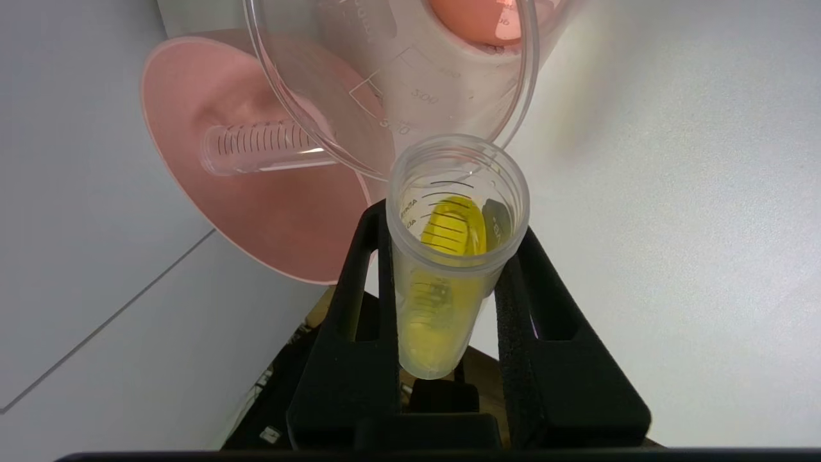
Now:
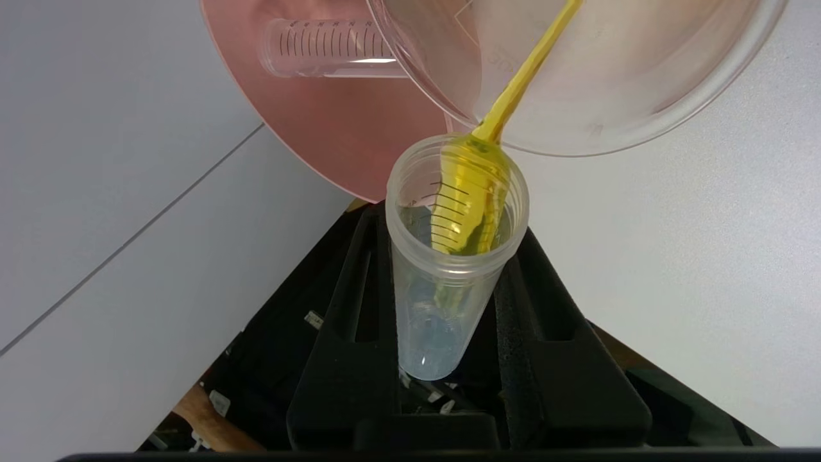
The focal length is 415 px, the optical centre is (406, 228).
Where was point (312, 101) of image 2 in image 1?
[252, 196]
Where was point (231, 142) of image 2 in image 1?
[179, 249]
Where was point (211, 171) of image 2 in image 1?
[158, 279]
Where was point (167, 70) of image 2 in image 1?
[114, 183]
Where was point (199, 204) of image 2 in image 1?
[144, 315]
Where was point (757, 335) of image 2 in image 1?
[697, 367]
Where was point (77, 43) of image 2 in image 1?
[24, 161]
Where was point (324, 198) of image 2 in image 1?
[281, 304]
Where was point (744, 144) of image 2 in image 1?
[621, 185]
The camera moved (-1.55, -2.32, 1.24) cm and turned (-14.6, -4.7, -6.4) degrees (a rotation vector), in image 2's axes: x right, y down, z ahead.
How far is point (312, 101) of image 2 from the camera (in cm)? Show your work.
In image 1: (252, 196)
Lens distortion: small
Without the rotation = (252, 196) rotated by (14.6, 4.7, 6.4) degrees = (293, 72)
Shift in y = 72 - 101 = -29 px
Pixels from centre = 72 - 228 = -156 px
Depth = (focal length * move down - pixels from centre * move ahead) / shift = (415 * (-2.32) - (-156) * 1.24) / (-29) = (-962.8 - (-193.44)) / (-29) = -769.36 / (-29) = 26.5 cm
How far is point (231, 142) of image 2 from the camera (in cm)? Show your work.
In image 1: (179, 249)
Lens distortion: small
Without the rotation = (179, 249) rotated by (14.6, 4.7, 6.4) degrees = (221, 120)
Shift in y = 120 - 142 = -22 px
Pixels from centre = 120 - 228 = -108 px
Depth = (focal length * move down - pixels from centre * move ahead) / shift = (415 * (-2.32) - (-108) * 1.24) / (-22) = (-962.8 - (-133.92)) / (-22) = -828.88 / (-22) = 37.7 cm
